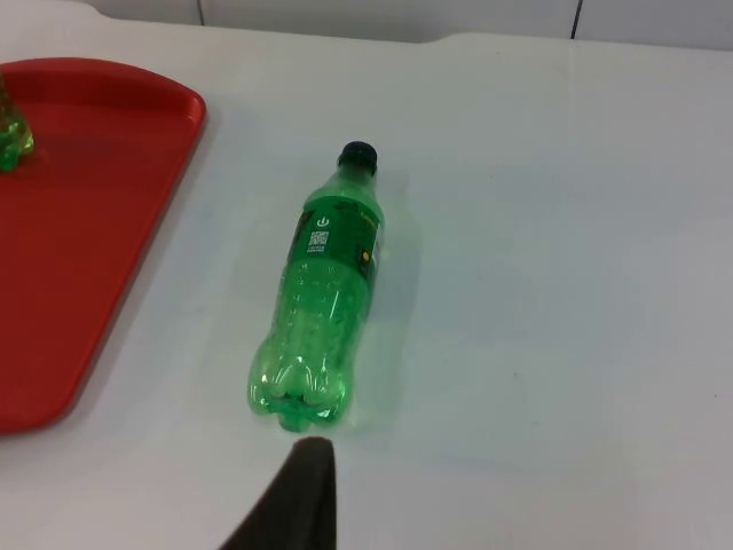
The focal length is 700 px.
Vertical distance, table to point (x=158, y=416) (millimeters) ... 0
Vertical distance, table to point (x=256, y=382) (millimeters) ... 37
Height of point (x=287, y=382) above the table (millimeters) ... 43
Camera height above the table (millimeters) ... 388
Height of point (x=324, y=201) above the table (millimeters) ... 62
